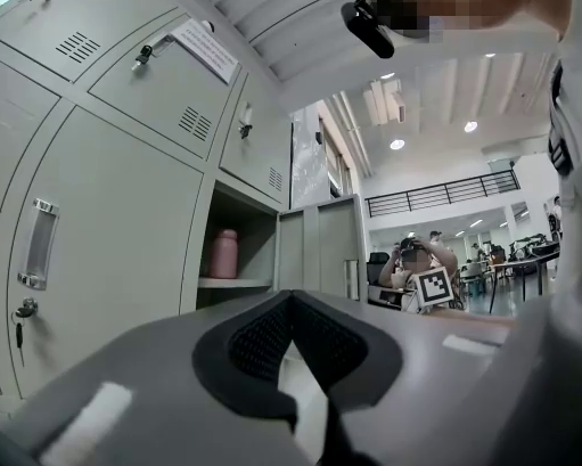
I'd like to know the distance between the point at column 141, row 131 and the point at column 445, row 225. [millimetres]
roughly 6674mm
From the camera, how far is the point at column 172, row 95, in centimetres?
Looks like 24.2cm.
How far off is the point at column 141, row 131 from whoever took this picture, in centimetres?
Roughly 20.6cm from the viewpoint.
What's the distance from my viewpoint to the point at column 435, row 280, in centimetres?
I'd say 26.7cm.
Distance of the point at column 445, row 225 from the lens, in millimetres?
The camera is 4397mm from the point at column 445, row 225.
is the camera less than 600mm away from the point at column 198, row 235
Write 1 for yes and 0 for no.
1
